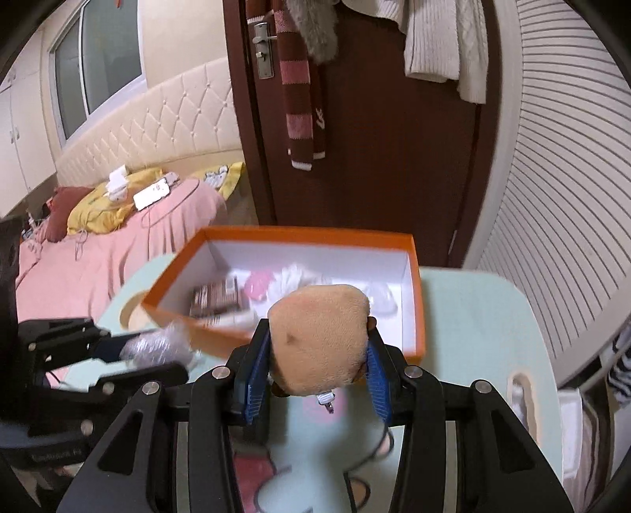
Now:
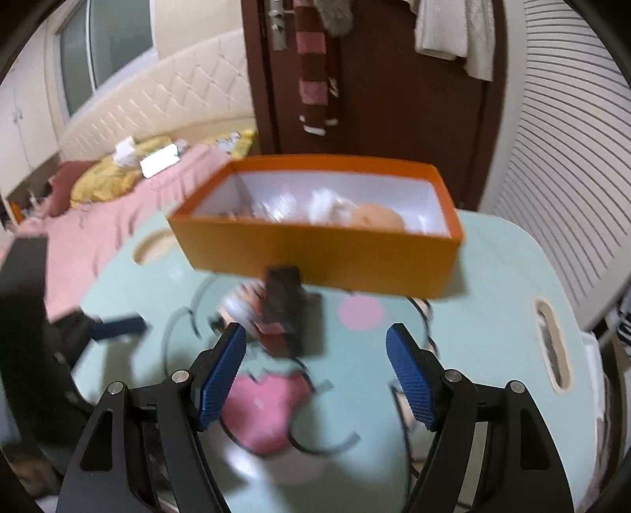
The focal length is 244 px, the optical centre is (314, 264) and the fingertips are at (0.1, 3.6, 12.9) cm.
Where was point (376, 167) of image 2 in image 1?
[349, 239]
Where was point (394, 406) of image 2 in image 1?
[346, 489]
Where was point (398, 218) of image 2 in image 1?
[365, 304]
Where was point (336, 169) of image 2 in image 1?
[307, 242]
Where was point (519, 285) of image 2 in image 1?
[497, 357]
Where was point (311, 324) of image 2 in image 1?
[279, 415]
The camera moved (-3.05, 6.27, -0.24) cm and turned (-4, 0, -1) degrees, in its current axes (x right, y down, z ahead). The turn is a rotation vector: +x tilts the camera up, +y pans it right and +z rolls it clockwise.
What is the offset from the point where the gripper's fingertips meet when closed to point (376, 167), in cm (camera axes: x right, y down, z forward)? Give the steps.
Same point in image 1: (349, 239)
Lens distortion: too large to triangulate
Depth by eye ≈ 23.5 cm
Right of the camera ≈ 6.5 cm
Down from the camera ≈ -10.1 cm
From the fingertips = (right, down, depth) - fingertips = (6.5, -10.1, 23.5) - (0.1, 3.6, 12.9) = (6.4, -13.7, 10.6) cm
Between the fingers? no
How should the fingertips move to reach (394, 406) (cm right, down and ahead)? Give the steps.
Same point in image 1: (346, 489)
Lens distortion: too large to triangulate
Depth by eye ≈ 13.0 cm
Right of the camera ≈ 5.1 cm
Down from the camera ≈ 9.0 cm
From the fingertips = (right, down, depth) - fingertips = (5.1, 9.0, 13.0) - (0.1, 3.6, 12.9) = (5.0, 5.4, 0.1) cm
Between the fingers? no
